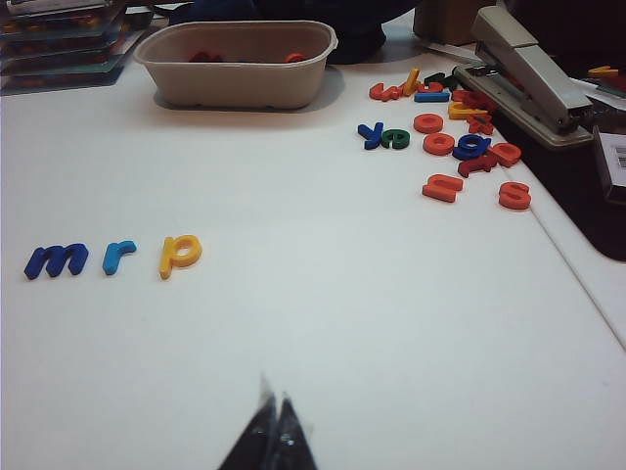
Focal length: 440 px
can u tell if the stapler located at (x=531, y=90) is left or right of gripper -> right
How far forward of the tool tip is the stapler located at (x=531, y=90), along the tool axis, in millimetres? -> 305
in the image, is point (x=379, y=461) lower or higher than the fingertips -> lower
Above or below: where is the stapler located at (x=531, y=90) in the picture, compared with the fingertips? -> above
